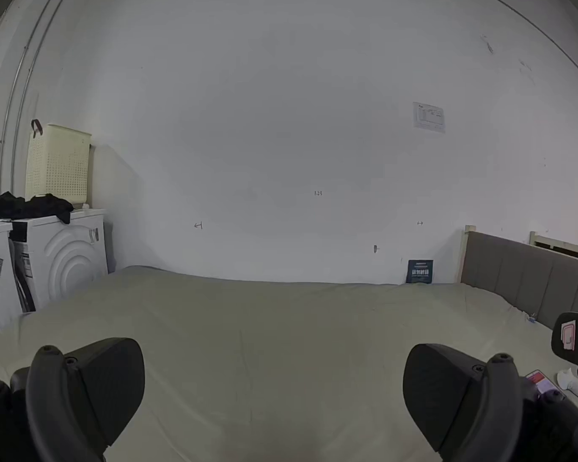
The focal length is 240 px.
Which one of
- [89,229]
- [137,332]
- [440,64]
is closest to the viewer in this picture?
[137,332]

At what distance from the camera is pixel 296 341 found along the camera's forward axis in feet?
2.213

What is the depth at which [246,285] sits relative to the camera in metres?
1.135

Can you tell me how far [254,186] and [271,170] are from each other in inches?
4.96

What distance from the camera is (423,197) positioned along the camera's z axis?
48.84 inches

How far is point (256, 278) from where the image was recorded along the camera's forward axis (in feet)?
4.231

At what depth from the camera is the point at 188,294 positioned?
938 mm

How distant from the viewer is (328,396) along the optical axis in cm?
45.0

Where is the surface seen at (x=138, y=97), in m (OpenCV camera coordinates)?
(-0.943, -0.851, 1.166)

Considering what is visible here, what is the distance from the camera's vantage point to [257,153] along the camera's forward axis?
1.217 metres

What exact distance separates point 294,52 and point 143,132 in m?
1.013

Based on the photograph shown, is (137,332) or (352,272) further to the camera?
(352,272)

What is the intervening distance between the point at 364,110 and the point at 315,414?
4.445 feet

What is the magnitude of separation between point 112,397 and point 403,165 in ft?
4.680

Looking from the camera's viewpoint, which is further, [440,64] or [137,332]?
[440,64]

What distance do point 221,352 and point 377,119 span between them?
131.4 cm

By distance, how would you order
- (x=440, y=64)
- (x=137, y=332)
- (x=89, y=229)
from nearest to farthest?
1. (x=137, y=332)
2. (x=89, y=229)
3. (x=440, y=64)

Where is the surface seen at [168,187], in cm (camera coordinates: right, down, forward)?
(-68.5, -25.1, 123.9)

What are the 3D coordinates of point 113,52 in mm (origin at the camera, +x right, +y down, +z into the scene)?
(-1263, -1324, 1102)

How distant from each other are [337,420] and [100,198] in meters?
1.697

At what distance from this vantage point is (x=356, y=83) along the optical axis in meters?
1.162

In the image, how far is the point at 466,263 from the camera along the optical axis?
1.163 metres

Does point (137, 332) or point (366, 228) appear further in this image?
point (366, 228)
